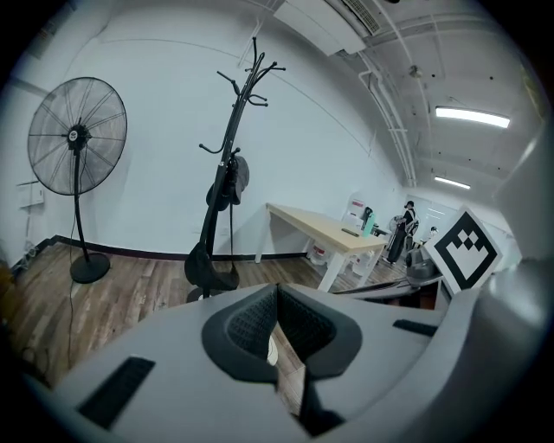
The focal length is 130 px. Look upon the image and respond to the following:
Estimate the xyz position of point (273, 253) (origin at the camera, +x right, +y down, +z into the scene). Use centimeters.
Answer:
(-2.1, 48.7, 181.8)

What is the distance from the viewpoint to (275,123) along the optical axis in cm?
123.6

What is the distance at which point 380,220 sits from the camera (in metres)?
3.660

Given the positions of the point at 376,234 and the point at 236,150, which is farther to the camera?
the point at 376,234

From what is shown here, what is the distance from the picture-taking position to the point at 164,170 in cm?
90.0

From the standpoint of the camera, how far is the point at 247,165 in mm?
781

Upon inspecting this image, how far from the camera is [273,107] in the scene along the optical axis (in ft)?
3.803

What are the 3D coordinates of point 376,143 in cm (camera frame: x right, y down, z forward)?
(232.9, -173.7, 232.3)

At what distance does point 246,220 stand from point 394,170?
190.10 inches

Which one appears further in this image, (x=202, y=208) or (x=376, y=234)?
(x=376, y=234)

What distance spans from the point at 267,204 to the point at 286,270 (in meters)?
0.888

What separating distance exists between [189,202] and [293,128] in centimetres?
138.1

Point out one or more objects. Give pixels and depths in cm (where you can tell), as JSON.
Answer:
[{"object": "coat rack", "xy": [229, 185], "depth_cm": 70.5}, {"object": "standing fan", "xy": [75, 138]}]

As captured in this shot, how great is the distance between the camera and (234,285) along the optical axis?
724 millimetres

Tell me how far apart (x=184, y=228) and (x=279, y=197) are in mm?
1083

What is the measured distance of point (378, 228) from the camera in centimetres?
286.0

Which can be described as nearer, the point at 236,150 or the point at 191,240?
the point at 236,150

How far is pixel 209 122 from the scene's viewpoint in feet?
3.115
